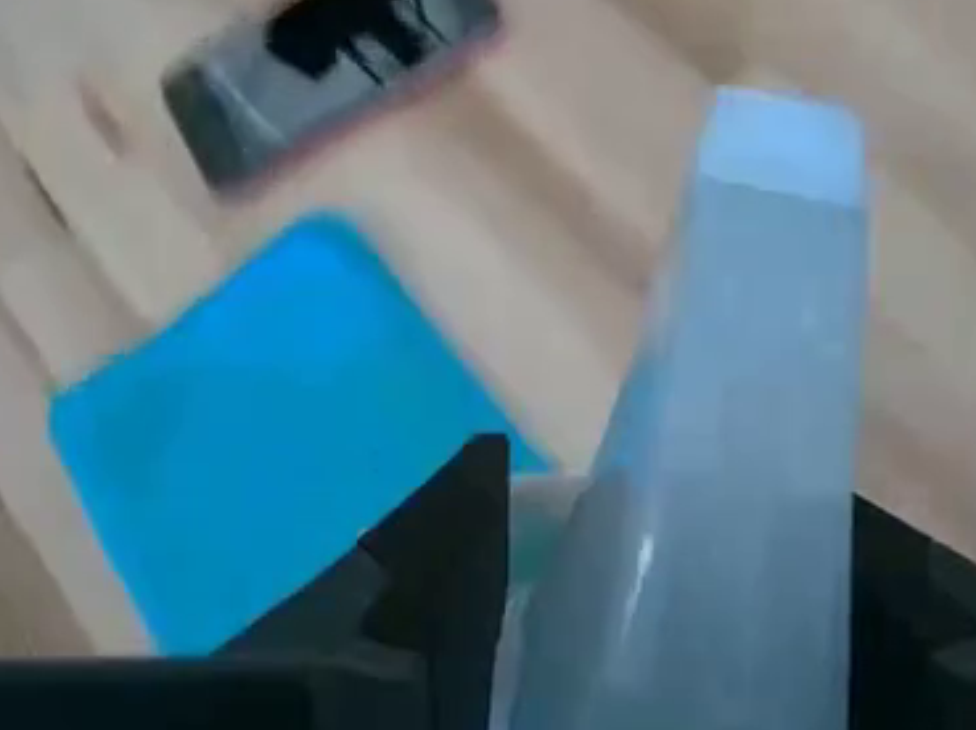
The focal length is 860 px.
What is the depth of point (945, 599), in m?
0.065
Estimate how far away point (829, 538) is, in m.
0.073
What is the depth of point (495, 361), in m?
0.334
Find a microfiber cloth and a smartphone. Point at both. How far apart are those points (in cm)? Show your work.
Microfiber cloth: at (257, 432), depth ≈ 33.8 cm
Smartphone: at (310, 67), depth ≈ 39.3 cm
Gap in the image plane ≈ 16.1 cm
Depth gap = 39.3 - 33.8 = 5.5 cm
Straight-line distance = √(gap in the image plane² + depth gap²) = √(16.1² + 5.5²) = 17.0 cm
